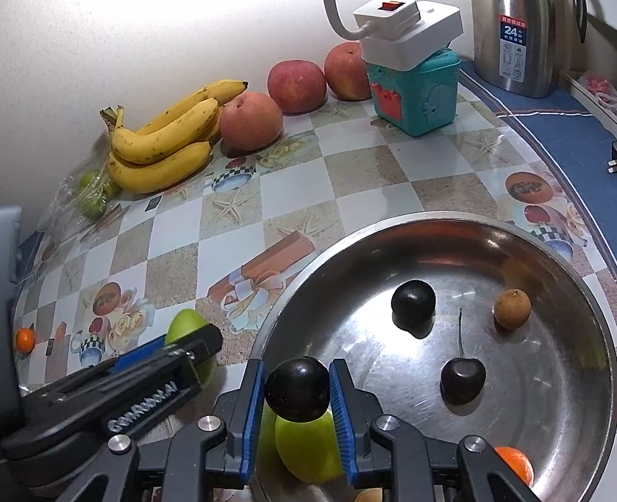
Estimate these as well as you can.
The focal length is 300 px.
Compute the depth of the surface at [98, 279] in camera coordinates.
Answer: 294 millimeters
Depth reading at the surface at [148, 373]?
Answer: 88 millimeters
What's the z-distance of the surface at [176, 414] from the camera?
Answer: 183 millimeters
